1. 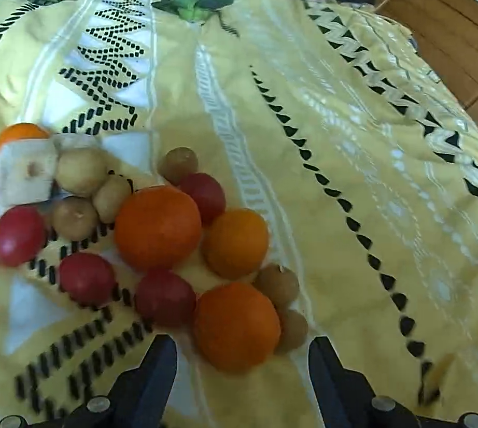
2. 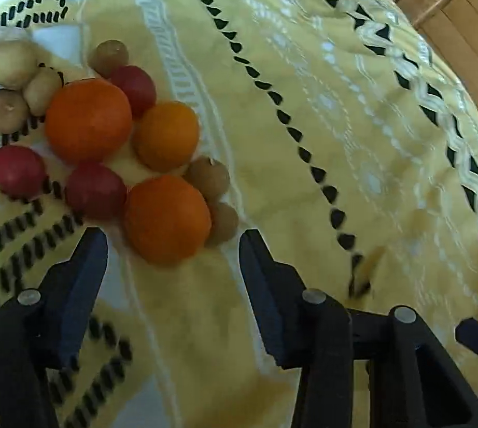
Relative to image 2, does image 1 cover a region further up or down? up
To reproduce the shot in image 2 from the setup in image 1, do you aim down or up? down
